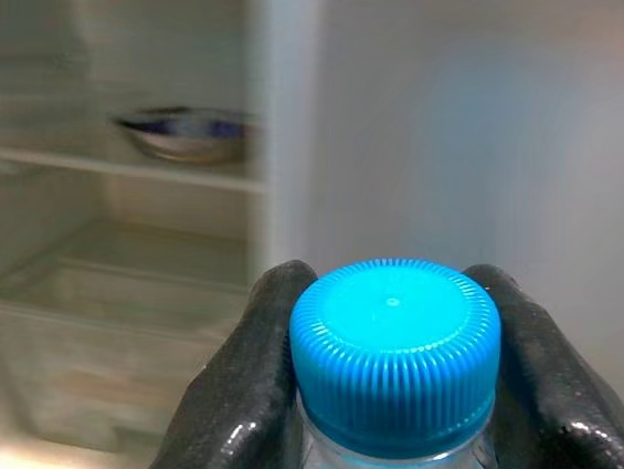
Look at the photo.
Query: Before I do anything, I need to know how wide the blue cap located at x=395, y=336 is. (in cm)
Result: 3.0 centimeters.
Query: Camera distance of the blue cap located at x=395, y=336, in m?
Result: 0.062 meters.
